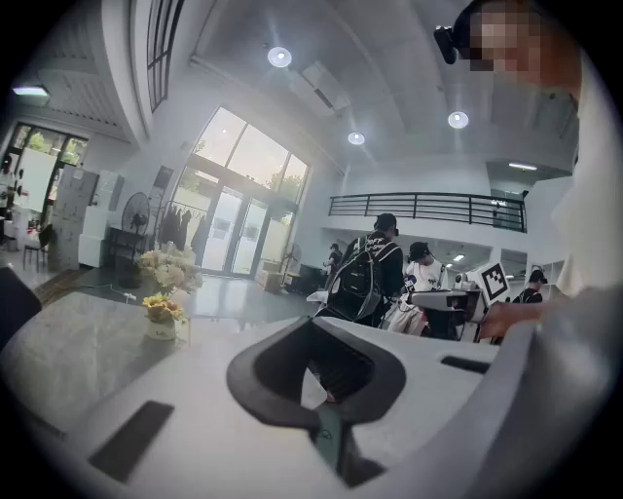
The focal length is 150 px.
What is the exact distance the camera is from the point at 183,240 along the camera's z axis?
259.1cm

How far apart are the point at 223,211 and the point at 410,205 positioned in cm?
527.7

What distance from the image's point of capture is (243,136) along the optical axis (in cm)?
339.2

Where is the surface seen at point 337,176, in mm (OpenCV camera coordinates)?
(1229, -2982, 5979)

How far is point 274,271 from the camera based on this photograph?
14.320ft

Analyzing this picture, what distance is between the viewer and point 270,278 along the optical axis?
3.81 m

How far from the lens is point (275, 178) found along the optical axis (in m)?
4.39

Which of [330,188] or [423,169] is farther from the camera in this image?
[330,188]

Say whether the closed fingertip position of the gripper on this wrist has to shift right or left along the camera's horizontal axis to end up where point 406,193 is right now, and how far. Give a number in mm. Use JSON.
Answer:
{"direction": "right", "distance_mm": 2971}

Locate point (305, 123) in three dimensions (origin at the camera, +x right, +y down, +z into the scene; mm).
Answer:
(-124, -3871, 3847)

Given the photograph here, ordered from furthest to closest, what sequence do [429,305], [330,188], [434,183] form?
[330,188], [434,183], [429,305]

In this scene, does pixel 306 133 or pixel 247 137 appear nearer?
pixel 247 137

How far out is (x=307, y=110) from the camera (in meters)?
3.51

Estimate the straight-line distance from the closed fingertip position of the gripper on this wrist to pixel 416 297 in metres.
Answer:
0.22

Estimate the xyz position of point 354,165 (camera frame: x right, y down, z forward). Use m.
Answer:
(1.835, -3.214, 5.303)

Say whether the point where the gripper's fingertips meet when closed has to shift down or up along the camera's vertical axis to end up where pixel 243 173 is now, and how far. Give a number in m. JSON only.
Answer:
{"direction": "up", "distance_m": 2.044}

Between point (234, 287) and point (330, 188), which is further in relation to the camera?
point (330, 188)

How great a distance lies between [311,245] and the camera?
210.52 inches

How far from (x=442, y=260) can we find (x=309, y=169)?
17.710ft

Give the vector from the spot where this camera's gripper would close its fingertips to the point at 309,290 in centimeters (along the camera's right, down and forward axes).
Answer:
(-1.1, 142.7, 447.6)

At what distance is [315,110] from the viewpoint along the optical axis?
3447 millimetres

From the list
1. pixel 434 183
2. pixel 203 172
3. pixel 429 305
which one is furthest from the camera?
pixel 434 183

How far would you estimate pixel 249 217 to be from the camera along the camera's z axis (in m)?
4.02

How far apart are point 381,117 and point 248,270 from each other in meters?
6.09

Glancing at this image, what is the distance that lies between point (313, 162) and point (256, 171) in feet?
7.58

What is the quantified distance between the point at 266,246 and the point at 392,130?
540.4cm

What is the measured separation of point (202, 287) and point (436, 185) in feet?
21.35
